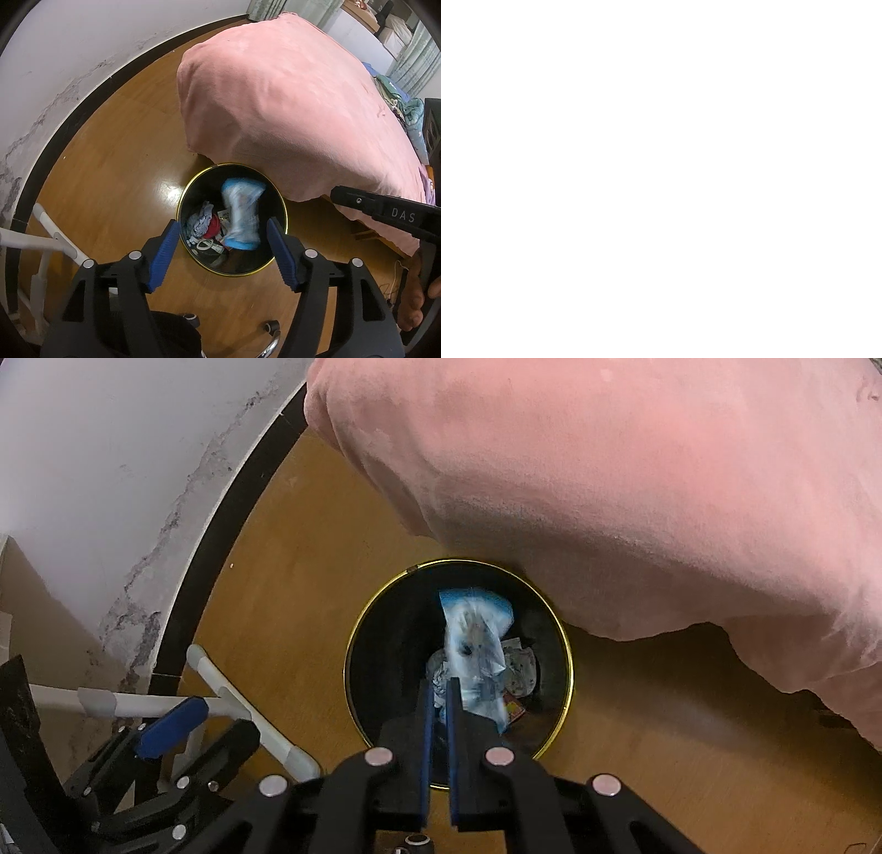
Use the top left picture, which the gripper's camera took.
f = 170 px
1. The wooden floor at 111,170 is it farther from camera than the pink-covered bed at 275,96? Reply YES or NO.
YES
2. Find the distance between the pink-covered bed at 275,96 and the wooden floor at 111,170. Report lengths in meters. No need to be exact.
0.62 m
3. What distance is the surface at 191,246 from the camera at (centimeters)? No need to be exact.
54 cm
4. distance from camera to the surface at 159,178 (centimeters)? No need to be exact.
60 cm
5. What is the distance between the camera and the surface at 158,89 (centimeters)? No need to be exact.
76 cm
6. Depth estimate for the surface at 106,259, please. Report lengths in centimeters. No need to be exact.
45 cm
